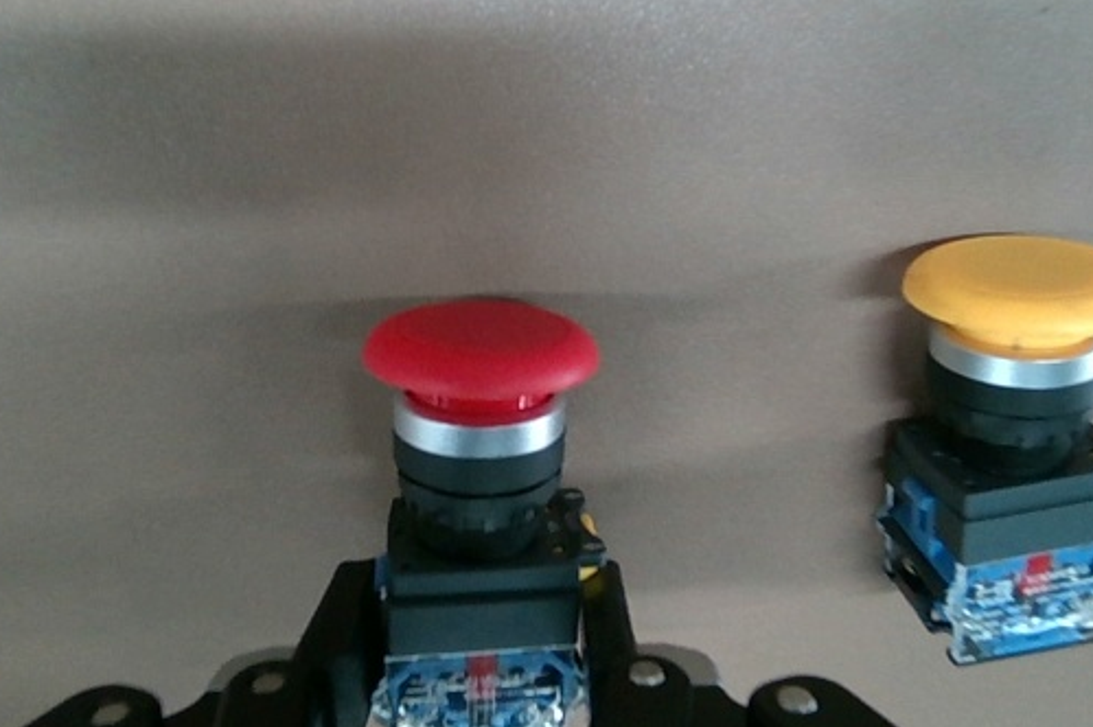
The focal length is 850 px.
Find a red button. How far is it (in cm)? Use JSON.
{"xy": [480, 360], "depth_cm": 13.2}
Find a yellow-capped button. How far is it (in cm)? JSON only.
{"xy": [1021, 294], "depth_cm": 14.4}
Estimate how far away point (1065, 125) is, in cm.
16.2
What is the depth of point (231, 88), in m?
0.146
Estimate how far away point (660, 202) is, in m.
0.159
